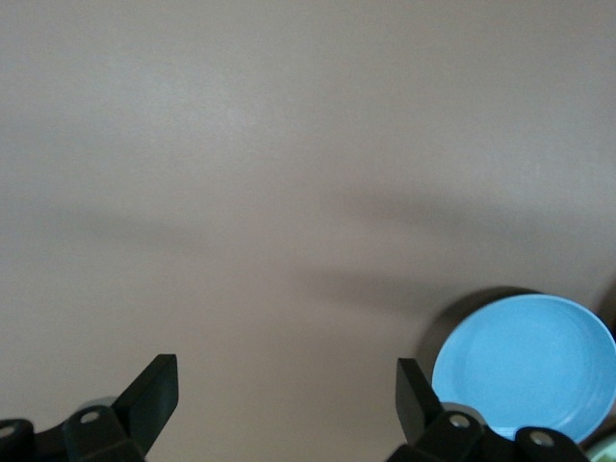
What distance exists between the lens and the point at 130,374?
1.415 ft

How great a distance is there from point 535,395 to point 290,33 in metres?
0.469

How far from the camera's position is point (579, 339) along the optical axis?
400 millimetres

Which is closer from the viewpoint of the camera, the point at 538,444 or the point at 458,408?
the point at 538,444

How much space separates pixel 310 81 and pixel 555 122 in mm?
245

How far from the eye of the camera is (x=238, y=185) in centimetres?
38.3

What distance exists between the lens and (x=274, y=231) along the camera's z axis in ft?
1.287

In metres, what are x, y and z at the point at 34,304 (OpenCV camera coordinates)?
(-0.311, 0.078, 0.415)

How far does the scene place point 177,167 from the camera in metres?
0.380

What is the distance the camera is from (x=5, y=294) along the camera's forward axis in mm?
413

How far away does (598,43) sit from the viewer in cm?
34.9

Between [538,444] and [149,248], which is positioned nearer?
[538,444]

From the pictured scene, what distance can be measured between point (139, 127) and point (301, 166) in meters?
0.168

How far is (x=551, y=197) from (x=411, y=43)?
0.692 ft

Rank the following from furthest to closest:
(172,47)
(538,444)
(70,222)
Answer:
(70,222), (172,47), (538,444)

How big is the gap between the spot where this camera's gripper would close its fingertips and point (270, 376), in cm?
28.4

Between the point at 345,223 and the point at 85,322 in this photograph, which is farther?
the point at 85,322

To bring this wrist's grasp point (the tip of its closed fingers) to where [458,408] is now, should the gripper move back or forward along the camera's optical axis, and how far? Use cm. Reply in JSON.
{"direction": "back", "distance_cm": 4.9}

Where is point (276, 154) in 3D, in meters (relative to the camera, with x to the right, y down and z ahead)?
(-0.035, -0.081, 0.376)

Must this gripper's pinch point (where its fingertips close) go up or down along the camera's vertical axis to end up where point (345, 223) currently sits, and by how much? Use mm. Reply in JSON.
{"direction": "up", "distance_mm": 74}

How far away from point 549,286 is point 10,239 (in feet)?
1.919

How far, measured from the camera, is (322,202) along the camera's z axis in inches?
15.16

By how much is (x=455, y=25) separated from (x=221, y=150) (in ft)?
0.834

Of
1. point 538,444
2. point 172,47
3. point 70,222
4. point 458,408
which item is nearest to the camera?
point 538,444

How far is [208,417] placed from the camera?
440mm

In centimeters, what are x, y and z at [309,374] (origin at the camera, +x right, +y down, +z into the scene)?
(-0.2, 16.0, 42.7)

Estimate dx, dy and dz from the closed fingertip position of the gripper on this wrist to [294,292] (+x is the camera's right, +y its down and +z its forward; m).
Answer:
(-0.008, 0.000, 0.242)
